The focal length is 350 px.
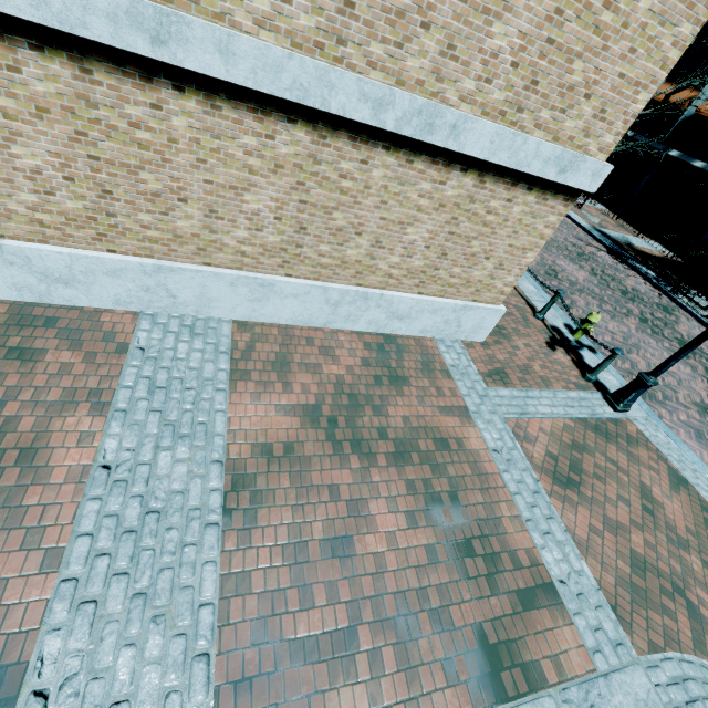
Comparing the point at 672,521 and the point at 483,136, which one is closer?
the point at 483,136

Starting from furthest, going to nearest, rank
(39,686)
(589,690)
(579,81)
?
(579,81), (589,690), (39,686)

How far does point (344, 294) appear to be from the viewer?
18.9ft

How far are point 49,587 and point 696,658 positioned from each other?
673 cm

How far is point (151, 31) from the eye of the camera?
3176 millimetres

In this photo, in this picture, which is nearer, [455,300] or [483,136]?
[483,136]

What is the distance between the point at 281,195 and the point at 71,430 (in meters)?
3.64

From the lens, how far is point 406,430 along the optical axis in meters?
5.15

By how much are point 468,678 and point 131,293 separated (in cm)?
600

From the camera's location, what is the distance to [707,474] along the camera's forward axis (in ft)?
21.5

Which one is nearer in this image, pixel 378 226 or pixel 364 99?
pixel 364 99

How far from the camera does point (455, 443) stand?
525 centimetres

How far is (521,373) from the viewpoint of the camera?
7.01m

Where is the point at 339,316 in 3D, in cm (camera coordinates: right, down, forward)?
(-26, -64, 610)

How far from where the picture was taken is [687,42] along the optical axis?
4.17 m

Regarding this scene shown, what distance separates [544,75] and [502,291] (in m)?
3.26

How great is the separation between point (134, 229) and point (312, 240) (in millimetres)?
2268

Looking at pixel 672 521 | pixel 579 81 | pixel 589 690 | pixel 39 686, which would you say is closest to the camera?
pixel 39 686

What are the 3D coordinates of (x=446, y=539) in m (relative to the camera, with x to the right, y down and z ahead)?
(1.09, 2.19, 4.19)

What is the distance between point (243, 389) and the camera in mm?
4816

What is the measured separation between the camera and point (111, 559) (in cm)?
314

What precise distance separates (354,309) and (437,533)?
3.57 metres

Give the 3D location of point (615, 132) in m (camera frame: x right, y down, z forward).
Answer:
(3.54, -3.00, 4.79)
